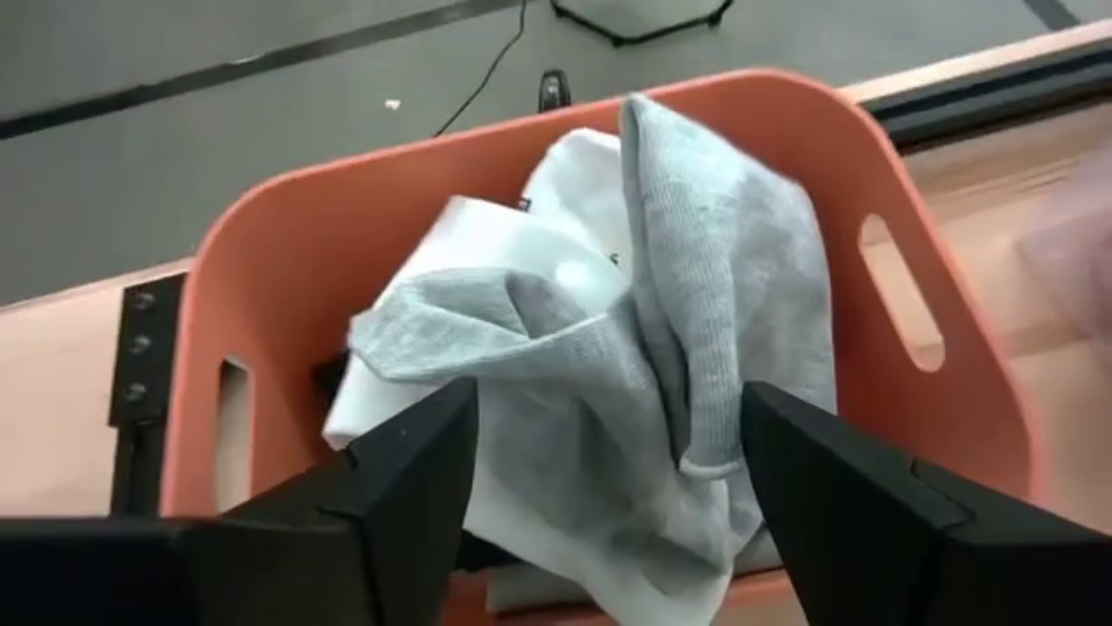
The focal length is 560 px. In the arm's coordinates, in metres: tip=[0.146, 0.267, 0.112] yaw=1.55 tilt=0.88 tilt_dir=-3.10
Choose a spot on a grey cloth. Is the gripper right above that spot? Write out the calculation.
Grey cloth: pixel (697, 298)
Going straight down, the gripper lands at: (612, 456)
Offset right in the image ≈ 0.018 m
Offset up in the image ≈ 0.020 m
Image right, in the arm's axes = (cos(yaw), sin(yaw)) = (cos(1.55), sin(1.55)) = (0.021, 1.000)
Image up, in the arm's axes = (-sin(yaw), cos(yaw)) = (-1.000, 0.021)
Move = offset right × image right + offset up × image up = 0.018 × (0.021, 1.000) + 0.020 × (-1.000, 0.021) = (-0.020, 0.018) m
New position = tip + move = (0.146, 0.267) + (-0.020, 0.018) = (0.126, 0.285) m
Length of the move = √((-0.020)² + 0.018²) = 0.027 m
Lined up (within 0.02 m)? 0.027 ≥ 0.02, so no
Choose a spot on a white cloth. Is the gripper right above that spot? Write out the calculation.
White cloth: pixel (469, 261)
Going straight down, the gripper lands at: (612, 456)
Offset right in the image ≈ -0.036 m
Offset up in the image ≈ 0.051 m
Image right, in the arm's axes = (cos(yaw), sin(yaw)) = (cos(1.55), sin(1.55)) = (0.021, 1.000)
Image up, in the arm's axes = (-sin(yaw), cos(yaw)) = (-1.000, 0.021)
Move = offset right × image right + offset up × image up = -0.036 × (0.021, 1.000) + 0.051 × (-1.000, 0.021) = (-0.052, -0.035) m
New position = tip + move = (0.146, 0.267) + (-0.052, -0.035) = (0.094, 0.232) m
Length of the move = √((-0.052)² + (-0.035)²) = 0.063 m
Lined up (within 0.02 m)? 0.063 ≥ 0.02, so no
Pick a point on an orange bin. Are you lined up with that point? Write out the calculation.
Orange bin: pixel (261, 261)
Going straight down, the gripper lands at: (612, 456)
Offset right in the image ≈ -0.105 m
Offset up in the image ≈ 0.063 m
Image right, in the arm's axes = (cos(yaw), sin(yaw)) = (cos(1.55), sin(1.55)) = (0.021, 1.000)
Image up, in the arm's axes = (-sin(yaw), cos(yaw)) = (-1.000, 0.021)
Move = offset right × image right + offset up × image up = -0.105 × (0.021, 1.000) + 0.063 × (-1.000, 0.021) = (-0.065, -0.104) m
New position = tip + move = (0.146, 0.267) + (-0.065, -0.104) = (0.081, 0.163) m
Length of the move = √((-0.065)² + (-0.104)²) = 0.123 m
Lined up (within 0.02 m)? 0.123 ≥ 0.02, so no
